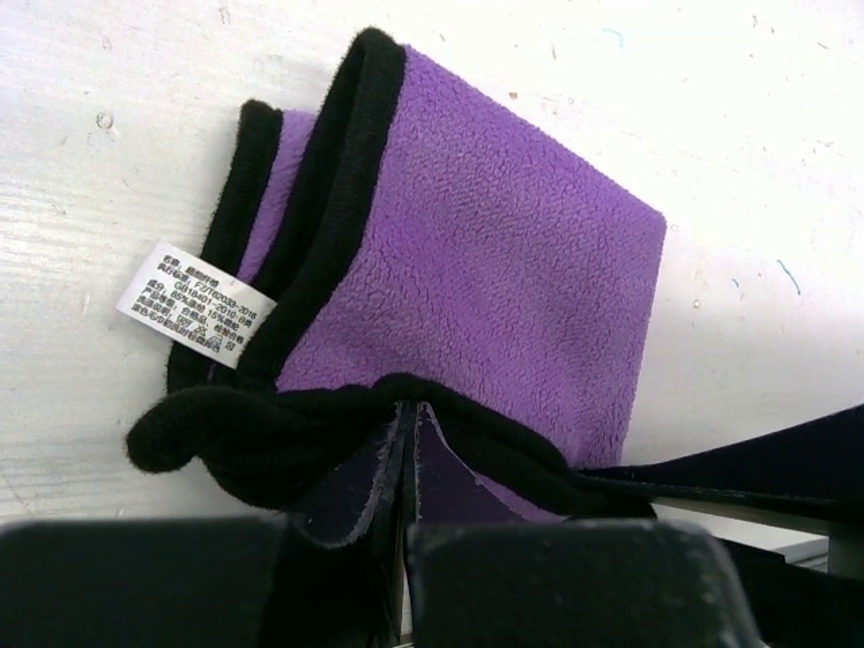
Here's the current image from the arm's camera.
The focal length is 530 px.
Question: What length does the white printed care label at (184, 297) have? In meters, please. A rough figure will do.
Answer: 0.03 m.

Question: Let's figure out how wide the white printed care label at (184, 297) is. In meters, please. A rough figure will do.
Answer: 0.02 m.

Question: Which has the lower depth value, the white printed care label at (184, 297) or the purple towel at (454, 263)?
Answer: The white printed care label.

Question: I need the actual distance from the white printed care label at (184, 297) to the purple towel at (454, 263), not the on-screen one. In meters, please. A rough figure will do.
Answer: 0.07 m.

